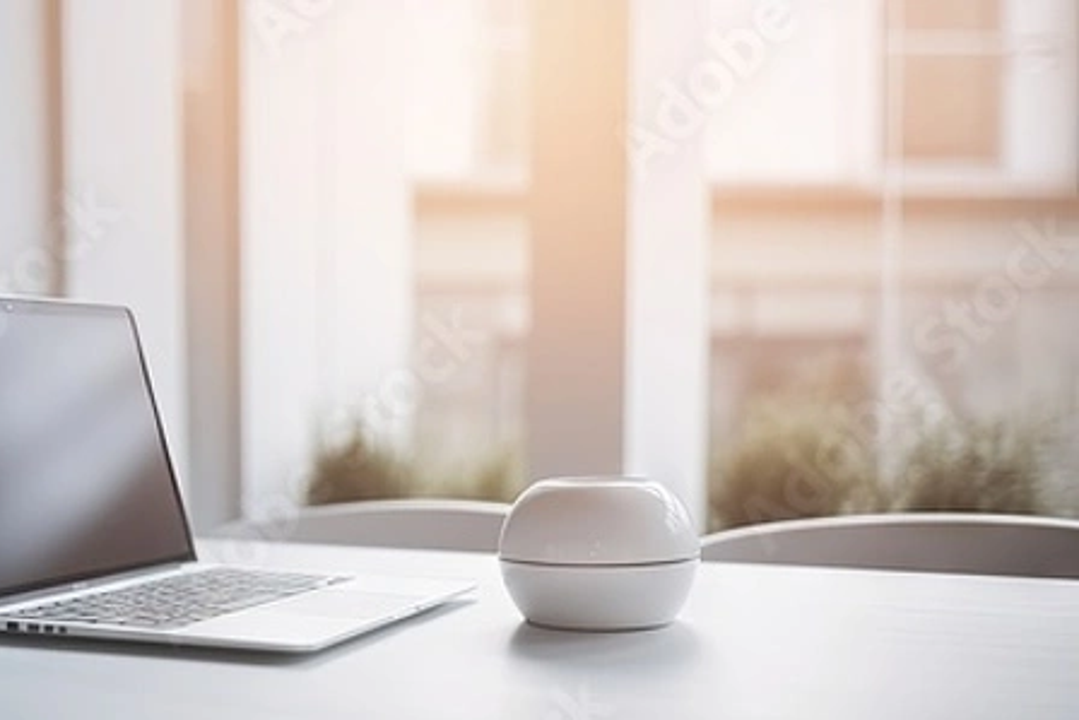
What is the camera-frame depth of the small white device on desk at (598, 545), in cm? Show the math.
Opposite edges: (498, 554), (700, 554)
Actual size parallel to the image plane ~ 13.0 cm
Apparent size = 700 - 498 = 202 px
Focal length ~ 1520 px
Depth = focal length * actual size / apparent size = 1520 * 13.0 / 202 = 97.8 cm
